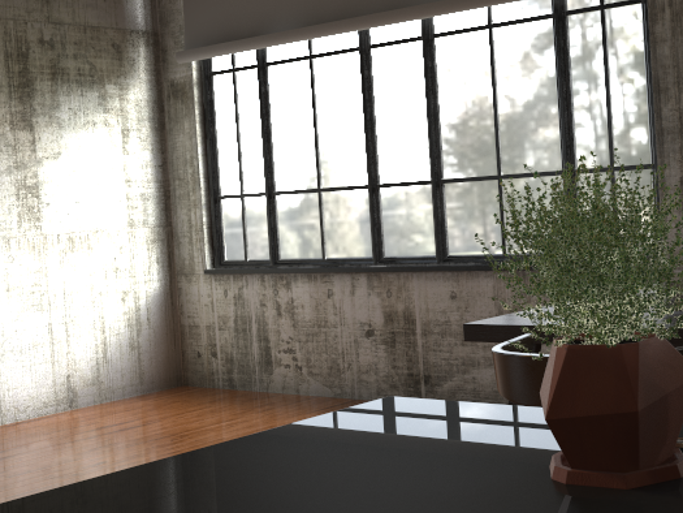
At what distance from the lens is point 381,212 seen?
8614 mm

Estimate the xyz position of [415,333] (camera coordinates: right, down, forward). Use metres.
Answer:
(0.54, 0.56, 8.35)

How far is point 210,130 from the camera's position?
9.81m

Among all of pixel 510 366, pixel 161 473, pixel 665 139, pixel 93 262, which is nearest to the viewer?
pixel 161 473

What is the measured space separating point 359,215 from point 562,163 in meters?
1.86

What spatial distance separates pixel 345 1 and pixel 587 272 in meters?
7.80

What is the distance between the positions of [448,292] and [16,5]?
4.01m

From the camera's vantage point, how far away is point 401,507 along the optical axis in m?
0.95

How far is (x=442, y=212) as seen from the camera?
8204 mm

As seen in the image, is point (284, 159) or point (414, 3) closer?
point (414, 3)

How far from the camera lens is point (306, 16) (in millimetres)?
8777

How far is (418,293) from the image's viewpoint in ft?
27.2

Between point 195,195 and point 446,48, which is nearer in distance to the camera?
point 446,48

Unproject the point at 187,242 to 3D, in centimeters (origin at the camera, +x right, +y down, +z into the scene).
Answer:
(-129, -12, 1000)

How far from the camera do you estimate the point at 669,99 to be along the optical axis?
22.3 feet

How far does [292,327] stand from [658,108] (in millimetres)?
3609

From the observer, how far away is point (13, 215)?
9047 millimetres

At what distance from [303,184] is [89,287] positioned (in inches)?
76.0

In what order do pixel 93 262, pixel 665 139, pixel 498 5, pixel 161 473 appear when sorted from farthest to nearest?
1. pixel 93 262
2. pixel 498 5
3. pixel 665 139
4. pixel 161 473

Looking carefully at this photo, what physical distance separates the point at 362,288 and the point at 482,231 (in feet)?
3.75

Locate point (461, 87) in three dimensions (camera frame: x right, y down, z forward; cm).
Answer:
(84, -118, 801)

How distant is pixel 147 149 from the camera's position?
9944mm

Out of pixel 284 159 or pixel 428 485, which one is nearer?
pixel 428 485
